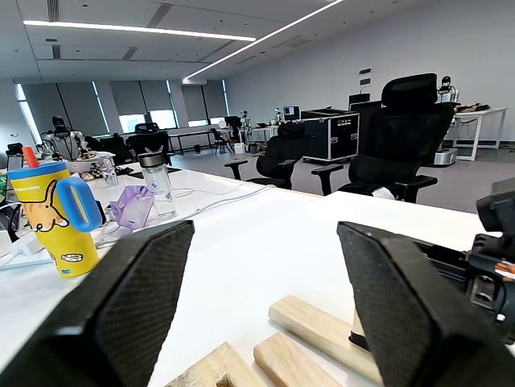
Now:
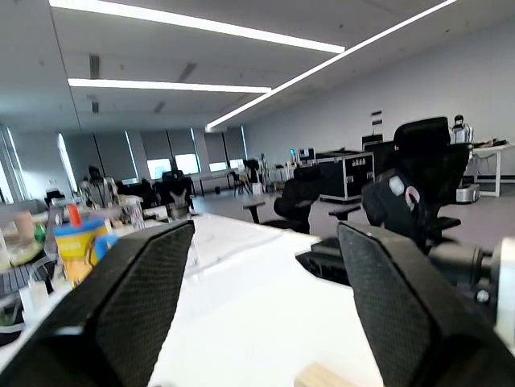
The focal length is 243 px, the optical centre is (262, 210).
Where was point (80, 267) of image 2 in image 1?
[42, 210]
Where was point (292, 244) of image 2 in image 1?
[275, 198]
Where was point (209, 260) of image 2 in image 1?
[188, 212]
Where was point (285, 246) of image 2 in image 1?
[267, 199]
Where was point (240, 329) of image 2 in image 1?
[219, 272]
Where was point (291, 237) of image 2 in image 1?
[274, 192]
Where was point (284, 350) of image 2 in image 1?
[263, 289]
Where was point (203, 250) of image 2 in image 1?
[182, 203]
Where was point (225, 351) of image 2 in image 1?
[204, 292]
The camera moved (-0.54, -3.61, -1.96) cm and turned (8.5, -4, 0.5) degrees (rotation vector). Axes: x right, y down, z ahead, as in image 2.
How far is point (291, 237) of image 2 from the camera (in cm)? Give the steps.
In image 1: (274, 192)
Lens distortion: small
With the camera's turn undone = (274, 192) rotated by (-8.5, 4, -0.5) degrees = (291, 228)
Disparity in y = 228 - 237 = -9 px, too small to triangulate
Depth ≈ 84.2 cm
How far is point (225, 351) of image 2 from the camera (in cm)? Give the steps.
In image 1: (204, 292)
Lens distortion: small
With the camera's turn undone = (204, 292) rotated by (-8.5, 4, -0.5) degrees = (219, 334)
Disparity in y = 334 - 351 = -17 px
Pixels from centre = 334 - 210 = 124 px
Depth = (focal length * move down - pixels from centre * move ahead) / disparity = (243 * (-3.61) - 124 * (-1.96)) / (-17) = (-877.23 - (-243.04)) / (-17) = -634.19 / (-17) = 37.3 cm
